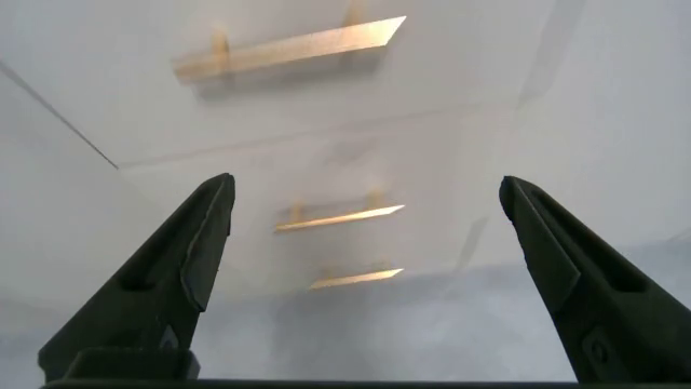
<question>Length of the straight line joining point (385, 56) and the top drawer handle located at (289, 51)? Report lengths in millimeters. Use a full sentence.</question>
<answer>Point (385, 56) and the top drawer handle located at (289, 51) sit about 80 mm from each other.</answer>
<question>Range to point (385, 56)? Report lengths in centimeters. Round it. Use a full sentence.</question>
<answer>Point (385, 56) lies at roughly 29 cm from the camera.</answer>
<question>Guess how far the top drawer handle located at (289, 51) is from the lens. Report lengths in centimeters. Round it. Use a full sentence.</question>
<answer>The camera sees the top drawer handle located at (289, 51) at a depth of 27 cm.</answer>
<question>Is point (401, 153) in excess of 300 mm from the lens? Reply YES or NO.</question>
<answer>YES</answer>
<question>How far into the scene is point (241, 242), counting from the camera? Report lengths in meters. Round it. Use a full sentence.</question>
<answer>Seen from the camera, point (241, 242) lies at a depth of 0.52 m.</answer>
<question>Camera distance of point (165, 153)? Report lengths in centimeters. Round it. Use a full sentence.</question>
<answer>The distance between the lens and point (165, 153) is 34 cm.</answer>
